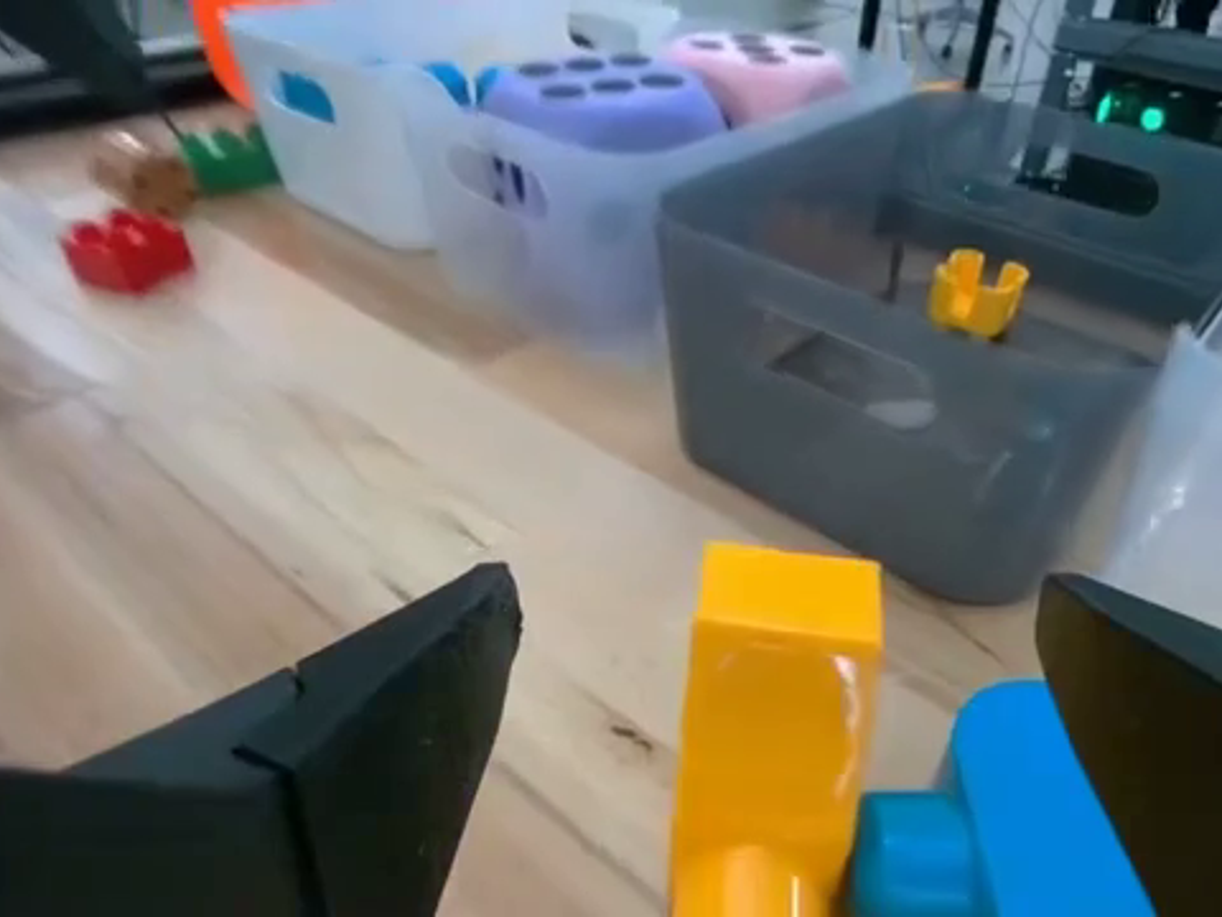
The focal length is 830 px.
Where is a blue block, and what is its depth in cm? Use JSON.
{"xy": [994, 844], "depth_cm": 14.2}
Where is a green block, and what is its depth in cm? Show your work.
Pixel: (230, 156)
Opposite edges: (225, 127), (234, 193)
Size in pixels = sqrt((234 - 225)^2 + (193 - 127)^2) = 67 px
Actual size ≈ 3.5 cm
Distance from the camera = focal length * actual size / size in pixels = 830 * 3.5 / 67 = 43.4 cm
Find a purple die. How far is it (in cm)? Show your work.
Pixel: (614, 103)
Opposite edges: (484, 103), (714, 103)
Size in pixels = 714 - 484 = 230 px
Actual size ≈ 8.2 cm
Distance from the camera = focal length * actual size / size in pixels = 830 * 8.2 / 230 = 29.6 cm
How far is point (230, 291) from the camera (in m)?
0.344
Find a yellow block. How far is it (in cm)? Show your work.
Pixel: (790, 607)
Opposite edges: (684, 727), (866, 748)
Size in pixels = sqrt((866 - 684)^2 + (748 - 727)^2) = 183 px
Actual size ≈ 3.1 cm
Distance from the camera = focal length * actual size / size in pixels = 830 * 3.1 / 183 = 14.1 cm
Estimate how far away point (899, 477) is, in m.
0.214
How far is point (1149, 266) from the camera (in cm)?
32.9
